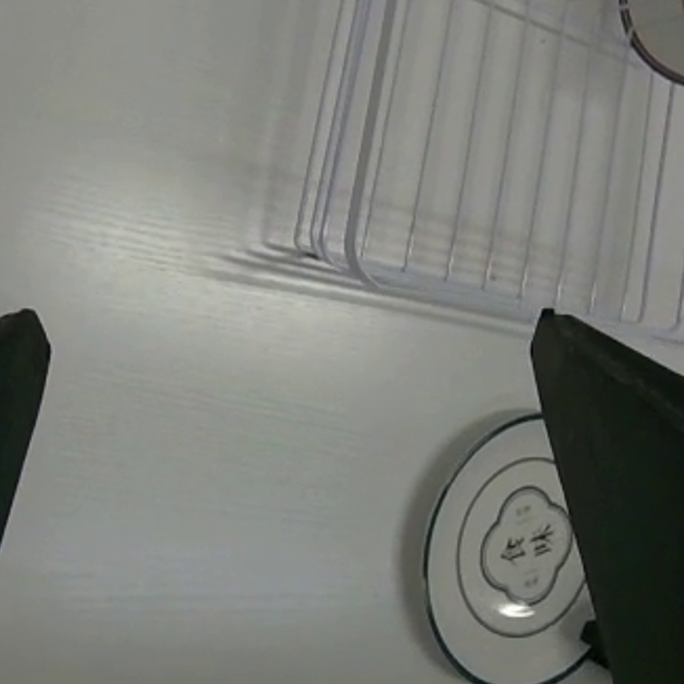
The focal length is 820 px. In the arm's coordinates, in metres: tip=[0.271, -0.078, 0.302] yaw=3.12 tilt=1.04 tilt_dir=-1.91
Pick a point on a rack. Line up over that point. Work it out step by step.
Rack: at (504, 168)
Spot straight below the gripper: (25, 308)
Gap right in the image ≈ 0.306 m
Gap up in the image ≈ 0.091 m
Image right, in the arm's axes = (cos(yaw), sin(yaw)) = (cos(3.12), sin(3.12)) = (-1.000, 0.022)
Image up, in the arm's axes = (-sin(yaw), cos(yaw)) = (-0.022, -1.000)
Move = gap right × image right + gap up × image up = 0.306 × (-1.000, 0.022) + 0.091 × (-0.022, -1.000) = (-0.308, -0.084) m
New position = tip + move = (0.271, -0.078) + (-0.308, -0.084) = (-0.037, -0.162) m
Length of the move = √((-0.308)² + (-0.084)²) = 0.319 m
Lined up before the move (within 0.02 m)? 0.319 ≥ 0.02, so no
